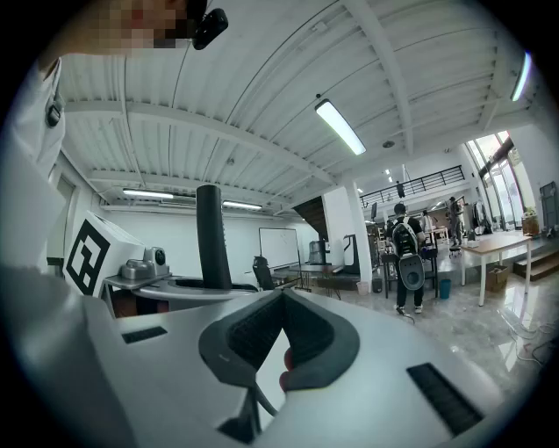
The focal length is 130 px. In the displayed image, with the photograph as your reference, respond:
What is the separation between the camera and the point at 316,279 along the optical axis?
3.552 meters

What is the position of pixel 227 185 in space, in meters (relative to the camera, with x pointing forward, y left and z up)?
(3.130, 1.291, 0.951)

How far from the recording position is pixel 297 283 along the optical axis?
376.7 cm

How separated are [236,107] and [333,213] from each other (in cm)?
338.6

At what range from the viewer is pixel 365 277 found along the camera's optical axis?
99.99 inches

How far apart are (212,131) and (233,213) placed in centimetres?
325.3

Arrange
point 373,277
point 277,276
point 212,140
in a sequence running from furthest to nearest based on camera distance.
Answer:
1. point 277,276
2. point 373,277
3. point 212,140

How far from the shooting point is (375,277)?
2.521 m

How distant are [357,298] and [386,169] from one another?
2820 millimetres

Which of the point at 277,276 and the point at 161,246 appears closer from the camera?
the point at 161,246

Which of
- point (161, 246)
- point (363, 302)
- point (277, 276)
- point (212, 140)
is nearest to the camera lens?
point (212, 140)

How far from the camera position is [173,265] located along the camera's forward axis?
3.144 meters

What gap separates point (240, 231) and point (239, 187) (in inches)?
72.76

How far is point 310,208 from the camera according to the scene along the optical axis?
4691 millimetres

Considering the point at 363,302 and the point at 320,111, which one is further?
the point at 363,302

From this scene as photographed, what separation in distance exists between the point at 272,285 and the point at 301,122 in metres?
2.447

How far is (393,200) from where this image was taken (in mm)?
5780

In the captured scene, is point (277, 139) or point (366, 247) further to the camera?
point (366, 247)

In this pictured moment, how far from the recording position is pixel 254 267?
2.091 meters

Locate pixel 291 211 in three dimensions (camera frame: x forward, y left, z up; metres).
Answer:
(5.494, -0.514, 0.532)

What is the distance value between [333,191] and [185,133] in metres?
3.788

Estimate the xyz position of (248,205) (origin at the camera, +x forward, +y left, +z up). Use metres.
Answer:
(3.676, 0.866, 0.507)

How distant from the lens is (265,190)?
12.121 feet
